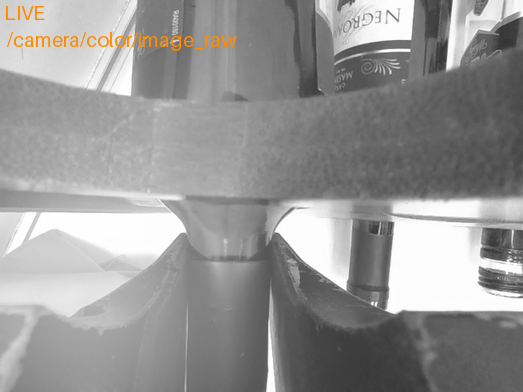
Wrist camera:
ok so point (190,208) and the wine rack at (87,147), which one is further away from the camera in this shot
point (190,208)
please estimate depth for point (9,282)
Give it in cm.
24.7
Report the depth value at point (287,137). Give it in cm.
5.4
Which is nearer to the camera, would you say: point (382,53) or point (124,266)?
point (382,53)
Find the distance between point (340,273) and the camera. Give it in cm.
29.4
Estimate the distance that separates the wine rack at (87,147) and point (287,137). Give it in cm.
3.0
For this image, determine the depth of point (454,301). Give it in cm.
29.5
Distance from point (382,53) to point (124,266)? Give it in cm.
24.1
